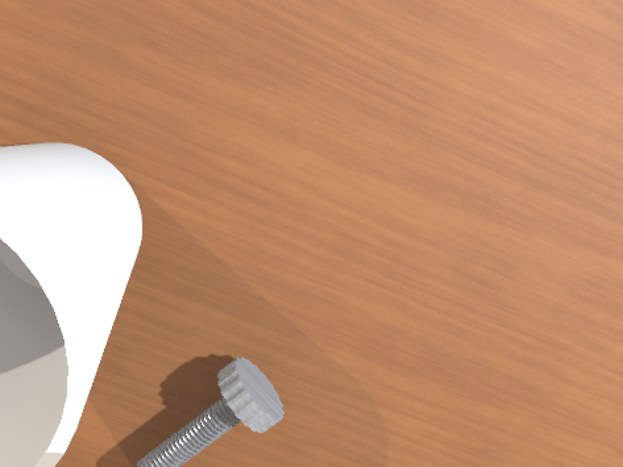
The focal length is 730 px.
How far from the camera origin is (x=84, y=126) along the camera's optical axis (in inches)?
8.59

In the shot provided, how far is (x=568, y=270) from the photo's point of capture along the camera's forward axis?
0.762ft

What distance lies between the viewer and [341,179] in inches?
8.80

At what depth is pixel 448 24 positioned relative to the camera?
0.698ft

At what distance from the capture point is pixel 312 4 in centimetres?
21.1

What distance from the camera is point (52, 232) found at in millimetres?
135

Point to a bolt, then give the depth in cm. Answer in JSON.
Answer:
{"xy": [237, 404], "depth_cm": 21.7}

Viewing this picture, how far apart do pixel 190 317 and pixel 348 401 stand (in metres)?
0.060

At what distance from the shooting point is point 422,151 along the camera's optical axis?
0.222 m

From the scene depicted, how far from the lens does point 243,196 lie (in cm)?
22.4

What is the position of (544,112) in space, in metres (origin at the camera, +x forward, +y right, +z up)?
(0.220, 0.069, 0.036)

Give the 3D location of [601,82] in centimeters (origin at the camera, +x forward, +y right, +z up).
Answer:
(21.8, 8.5, 4.4)
